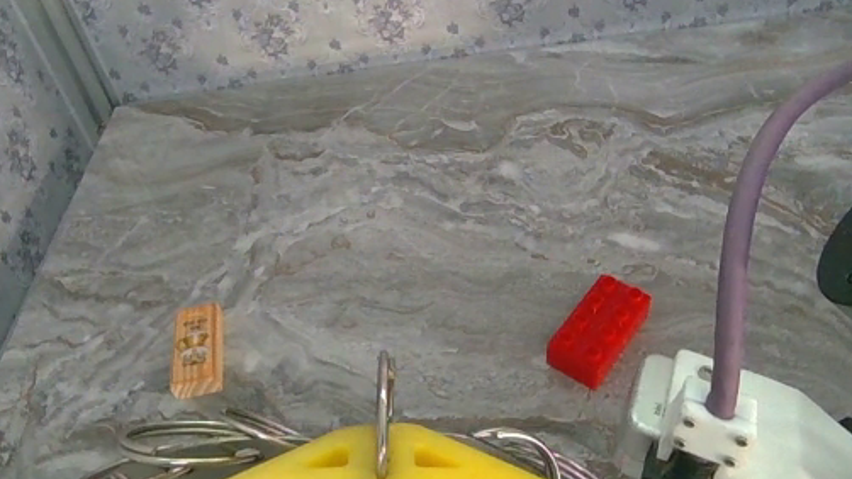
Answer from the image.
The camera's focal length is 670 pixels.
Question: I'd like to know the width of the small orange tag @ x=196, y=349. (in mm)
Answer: 32mm

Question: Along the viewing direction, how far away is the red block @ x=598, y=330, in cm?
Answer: 37.2cm

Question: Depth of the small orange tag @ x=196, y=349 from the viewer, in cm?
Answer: 41.6cm

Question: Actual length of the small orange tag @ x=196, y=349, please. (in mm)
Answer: 61mm

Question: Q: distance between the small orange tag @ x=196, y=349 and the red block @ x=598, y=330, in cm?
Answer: 24.1cm

